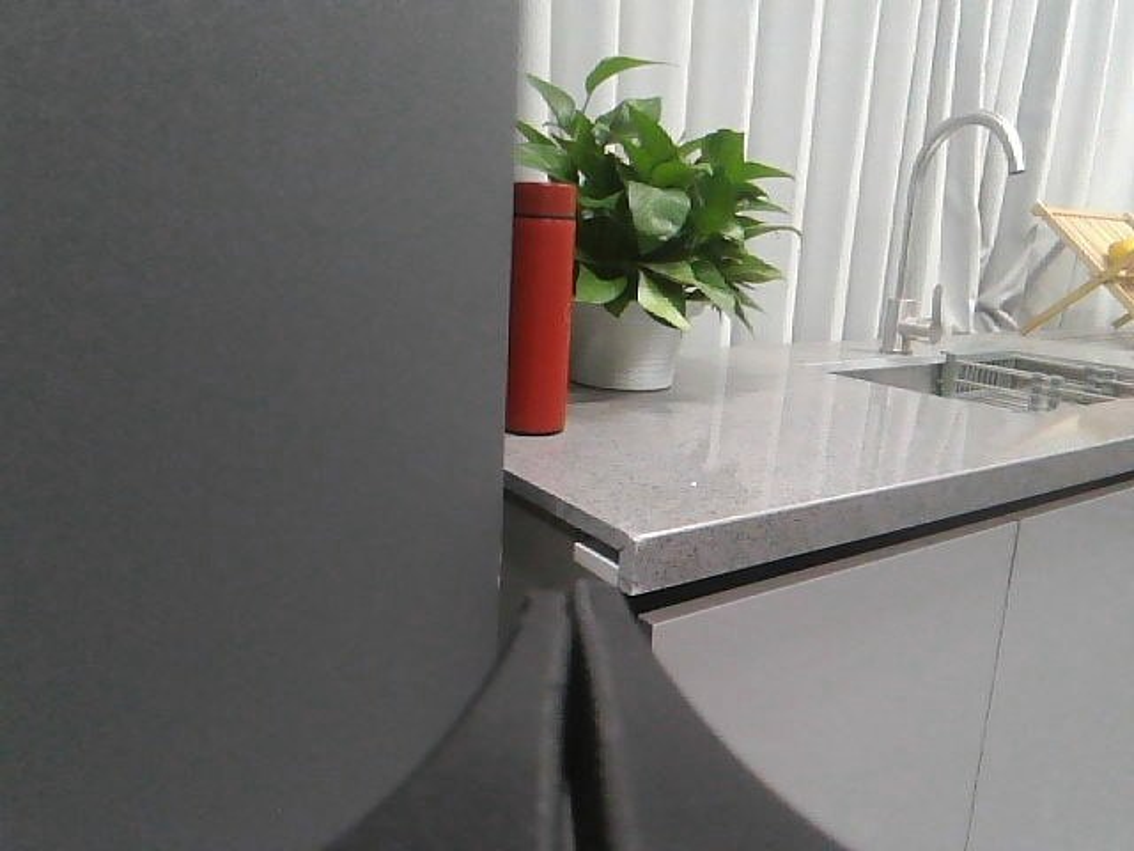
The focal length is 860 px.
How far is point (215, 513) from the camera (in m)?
0.37
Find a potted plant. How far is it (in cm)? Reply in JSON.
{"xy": [645, 197], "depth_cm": 96.1}
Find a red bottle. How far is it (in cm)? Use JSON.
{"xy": [541, 305], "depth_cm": 80.4}
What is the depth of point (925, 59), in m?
1.64
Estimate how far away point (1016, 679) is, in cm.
93.9
